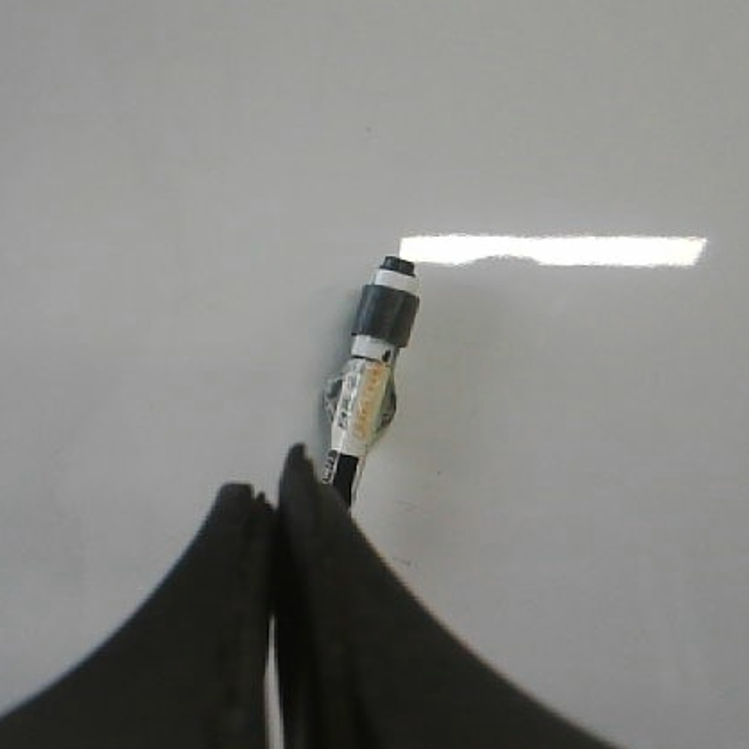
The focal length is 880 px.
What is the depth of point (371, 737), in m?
0.064
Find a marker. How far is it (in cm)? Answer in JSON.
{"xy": [389, 303], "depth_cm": 34.6}
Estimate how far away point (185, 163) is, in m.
0.376
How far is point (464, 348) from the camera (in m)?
0.369
